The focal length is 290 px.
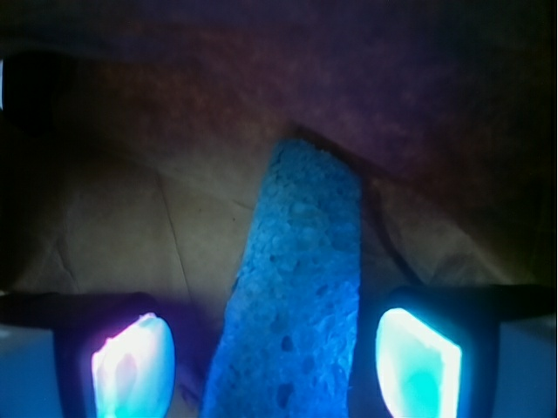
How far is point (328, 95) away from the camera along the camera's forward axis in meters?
0.076

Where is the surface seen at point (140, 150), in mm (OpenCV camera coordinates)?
(-42, -21, 96)

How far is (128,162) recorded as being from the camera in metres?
0.097

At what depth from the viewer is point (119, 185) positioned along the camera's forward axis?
0.094 meters

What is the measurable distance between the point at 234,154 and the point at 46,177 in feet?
0.214

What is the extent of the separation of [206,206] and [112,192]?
0.031 meters

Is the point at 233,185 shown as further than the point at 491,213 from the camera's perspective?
Yes

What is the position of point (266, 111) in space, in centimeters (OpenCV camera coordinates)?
(0.0, -3.1, 8.6)

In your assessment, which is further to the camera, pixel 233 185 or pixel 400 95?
pixel 233 185

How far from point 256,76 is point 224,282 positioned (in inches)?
2.40

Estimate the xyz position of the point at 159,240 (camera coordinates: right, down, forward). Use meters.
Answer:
(-0.033, 0.009, 0.089)

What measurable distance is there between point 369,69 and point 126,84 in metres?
0.074

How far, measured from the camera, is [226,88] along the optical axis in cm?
8.7

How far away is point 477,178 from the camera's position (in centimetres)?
7.0

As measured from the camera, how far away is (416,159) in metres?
0.074

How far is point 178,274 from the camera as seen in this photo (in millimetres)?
86

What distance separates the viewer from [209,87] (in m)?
0.089

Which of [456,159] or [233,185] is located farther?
[233,185]

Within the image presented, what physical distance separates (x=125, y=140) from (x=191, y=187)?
0.028 m

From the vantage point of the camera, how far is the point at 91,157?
97mm

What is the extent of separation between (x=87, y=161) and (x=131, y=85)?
3.0 cm
